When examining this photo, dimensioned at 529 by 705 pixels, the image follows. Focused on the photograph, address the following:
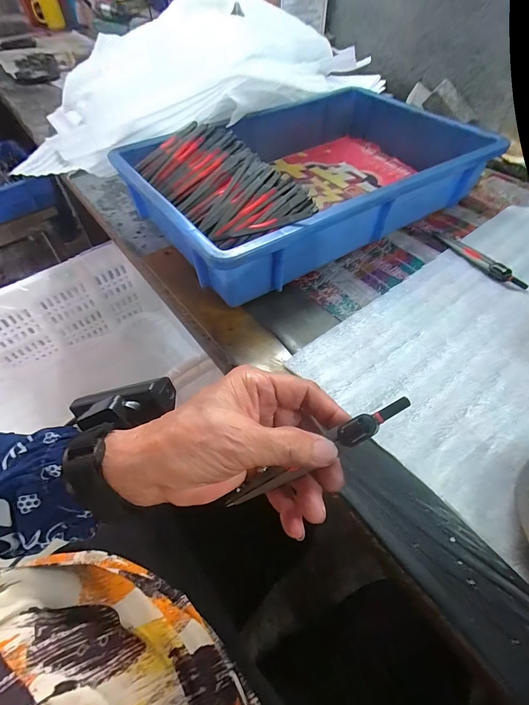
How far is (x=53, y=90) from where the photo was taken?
2.758 feet

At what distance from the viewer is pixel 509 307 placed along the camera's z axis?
0.341 metres

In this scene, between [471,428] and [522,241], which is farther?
[522,241]

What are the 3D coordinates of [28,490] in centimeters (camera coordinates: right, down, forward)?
(-13.6, 8.0, 19.1)

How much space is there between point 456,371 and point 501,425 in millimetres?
55

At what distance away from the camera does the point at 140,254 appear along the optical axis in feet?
1.380

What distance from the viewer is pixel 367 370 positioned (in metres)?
0.298

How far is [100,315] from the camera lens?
2.313ft

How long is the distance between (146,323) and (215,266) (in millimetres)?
555

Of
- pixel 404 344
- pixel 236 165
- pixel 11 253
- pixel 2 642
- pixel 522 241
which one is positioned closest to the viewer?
pixel 2 642

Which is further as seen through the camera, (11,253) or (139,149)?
(11,253)

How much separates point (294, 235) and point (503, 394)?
22.6cm

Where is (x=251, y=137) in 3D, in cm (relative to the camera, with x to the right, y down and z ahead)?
(-1.9, -31.7, 48.8)

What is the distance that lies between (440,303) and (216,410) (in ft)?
0.930

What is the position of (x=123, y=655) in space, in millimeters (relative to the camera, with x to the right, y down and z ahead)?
(-87, 186, 203)

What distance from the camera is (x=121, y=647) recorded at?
0.673 feet

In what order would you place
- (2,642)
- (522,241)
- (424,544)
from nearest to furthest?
(2,642) → (424,544) → (522,241)

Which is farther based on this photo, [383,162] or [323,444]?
[383,162]

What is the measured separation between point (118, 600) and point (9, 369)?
0.561 m

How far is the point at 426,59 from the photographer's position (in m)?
0.583

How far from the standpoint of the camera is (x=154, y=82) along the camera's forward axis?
1.494 ft

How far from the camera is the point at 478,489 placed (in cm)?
23.9

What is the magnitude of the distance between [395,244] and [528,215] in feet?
0.644
